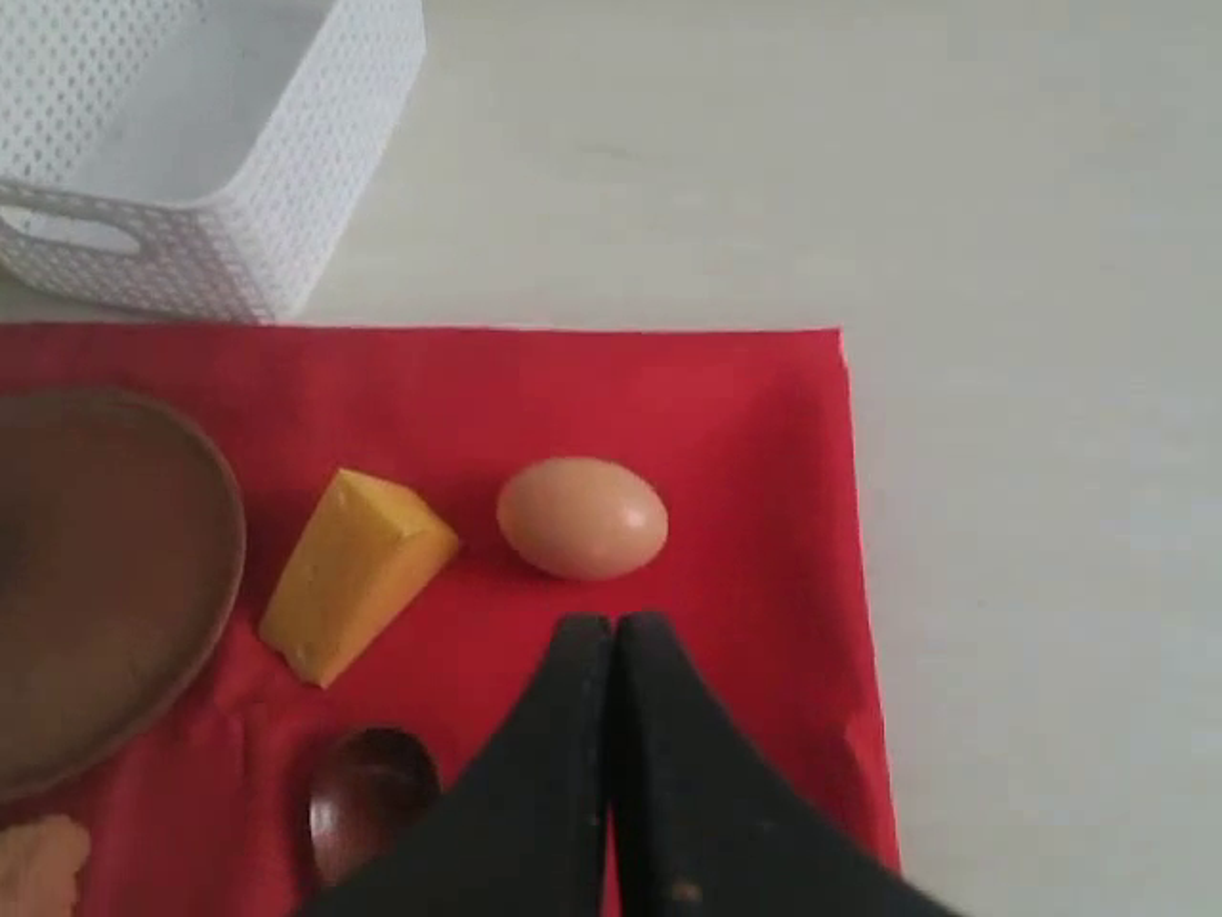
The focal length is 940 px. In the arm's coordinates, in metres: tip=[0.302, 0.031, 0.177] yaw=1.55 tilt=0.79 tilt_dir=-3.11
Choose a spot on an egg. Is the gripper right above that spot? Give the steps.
Egg: pixel (583, 518)
Where the gripper would land: (625, 788)
Gap right in the picture ≈ -0.014 m
Gap up in the picture ≈ 0.080 m
Picture right, in the arm's axes = (cos(yaw), sin(yaw)) = (cos(1.55), sin(1.55)) = (0.021, 1.000)
Picture up, in the arm's axes = (-sin(yaw), cos(yaw)) = (-1.000, 0.021)
Move = gap right · picture right + gap up · picture up = -0.014 · (0.021, 1.000) + 0.080 · (-1.000, 0.021) = (-0.080, -0.012) m
Target = tip + move = (0.302, 0.031) + (-0.080, -0.012) = (0.222, 0.019) m
Length of the move = √((-0.080)² + (-0.012)²) = 0.081 m
Lined up (within 0.02 m)? 0.081 ≥ 0.02, so no
